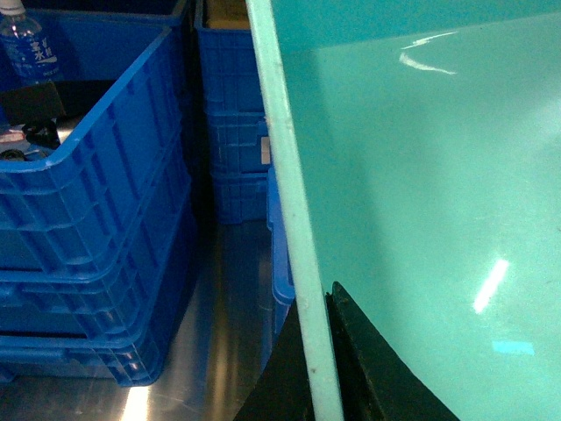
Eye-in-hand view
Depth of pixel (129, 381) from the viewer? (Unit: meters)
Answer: 0.649 m
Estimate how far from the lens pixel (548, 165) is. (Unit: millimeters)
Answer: 170 mm
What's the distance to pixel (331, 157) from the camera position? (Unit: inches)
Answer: 6.1 in
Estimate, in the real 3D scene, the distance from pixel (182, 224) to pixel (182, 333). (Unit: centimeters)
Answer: 22.9 cm
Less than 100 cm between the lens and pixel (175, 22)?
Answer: yes
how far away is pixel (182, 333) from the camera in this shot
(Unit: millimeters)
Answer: 720 mm
